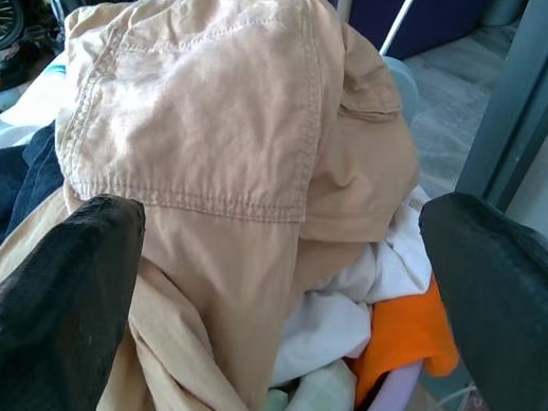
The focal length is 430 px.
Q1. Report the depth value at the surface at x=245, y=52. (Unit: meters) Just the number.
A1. 0.224

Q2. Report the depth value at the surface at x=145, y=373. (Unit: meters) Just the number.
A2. 0.182

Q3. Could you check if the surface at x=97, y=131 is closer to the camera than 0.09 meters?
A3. no

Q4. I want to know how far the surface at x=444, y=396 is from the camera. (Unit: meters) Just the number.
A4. 0.857

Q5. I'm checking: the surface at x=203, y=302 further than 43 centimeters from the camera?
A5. no

